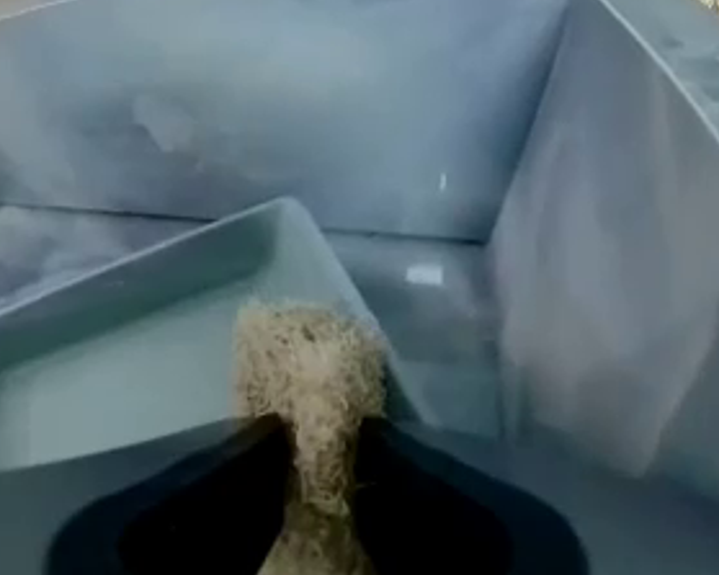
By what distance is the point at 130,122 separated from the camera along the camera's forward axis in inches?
5.92

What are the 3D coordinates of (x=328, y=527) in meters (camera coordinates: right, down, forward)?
(-0.008, 0.068, 0.102)

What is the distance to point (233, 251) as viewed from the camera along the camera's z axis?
0.558 ft

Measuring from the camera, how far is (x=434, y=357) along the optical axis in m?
0.173

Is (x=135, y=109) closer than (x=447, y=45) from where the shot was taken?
No

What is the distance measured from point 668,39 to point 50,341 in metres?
0.255

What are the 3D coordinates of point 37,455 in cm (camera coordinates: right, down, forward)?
(-14.0, 7.9, 13.7)

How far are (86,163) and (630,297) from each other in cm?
24.1

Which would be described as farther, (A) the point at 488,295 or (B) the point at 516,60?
(A) the point at 488,295

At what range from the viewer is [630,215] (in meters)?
0.076

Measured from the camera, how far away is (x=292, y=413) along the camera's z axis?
10.3 centimetres

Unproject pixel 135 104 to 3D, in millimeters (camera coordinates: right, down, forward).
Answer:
(-97, -78, 141)

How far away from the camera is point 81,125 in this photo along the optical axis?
0.152m

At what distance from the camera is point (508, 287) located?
16.1cm

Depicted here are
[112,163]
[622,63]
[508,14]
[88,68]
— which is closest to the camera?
[622,63]

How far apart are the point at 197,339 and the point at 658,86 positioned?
0.602 ft

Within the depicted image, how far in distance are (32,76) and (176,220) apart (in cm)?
11.0

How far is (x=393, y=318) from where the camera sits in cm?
18.3

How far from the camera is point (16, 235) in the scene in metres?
0.210

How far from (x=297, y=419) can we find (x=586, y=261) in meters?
0.086

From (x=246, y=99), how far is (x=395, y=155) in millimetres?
65

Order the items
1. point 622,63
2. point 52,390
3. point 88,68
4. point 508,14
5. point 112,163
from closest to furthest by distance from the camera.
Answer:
1. point 622,63
2. point 508,14
3. point 88,68
4. point 52,390
5. point 112,163

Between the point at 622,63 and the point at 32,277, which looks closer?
the point at 622,63
